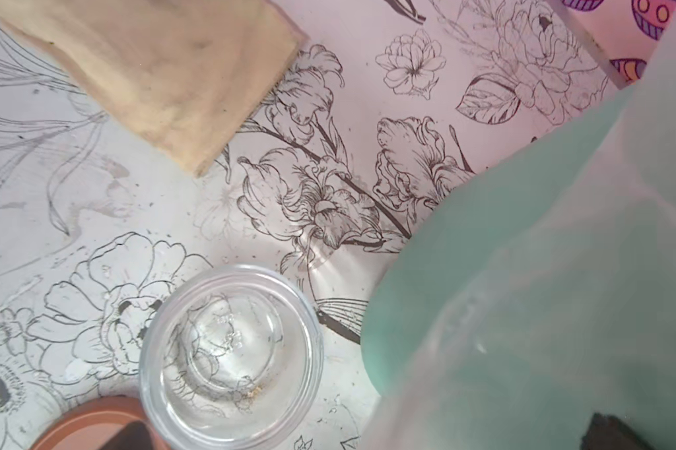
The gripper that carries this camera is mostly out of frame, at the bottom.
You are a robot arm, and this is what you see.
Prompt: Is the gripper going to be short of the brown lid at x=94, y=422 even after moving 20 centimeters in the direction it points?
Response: No

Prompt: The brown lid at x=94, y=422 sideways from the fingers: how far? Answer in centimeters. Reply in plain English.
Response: The lateral shift required before the jaws line up with the brown lid at x=94, y=422 is 15.6 centimeters left.

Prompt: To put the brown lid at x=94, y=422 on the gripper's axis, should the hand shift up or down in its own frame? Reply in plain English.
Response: To aim directly at the brown lid at x=94, y=422, the end effector must shift, in its own frame, down.

